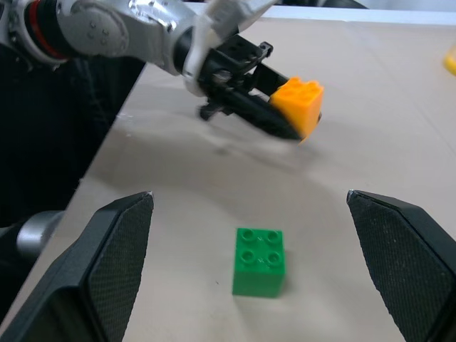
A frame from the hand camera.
Operator: How long is the green cube at x=260, y=261 physically?
Robot: about 1.9 in
Operator: How wide does the green cube at x=260, y=261 measure?
Robot: about 1.2 in
Operator: Work out whether the yellow-orange cube at x=298, y=103 or the green cube at x=260, y=261 is the more distant one.
Robot: the yellow-orange cube
